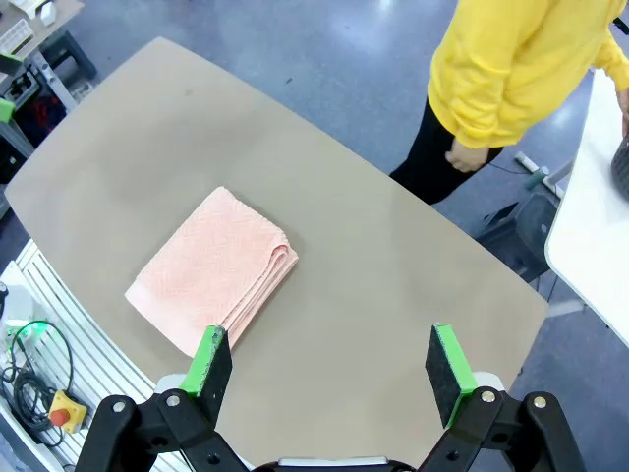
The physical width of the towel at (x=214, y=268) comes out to 260 mm.
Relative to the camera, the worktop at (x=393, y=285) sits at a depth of 648 mm.
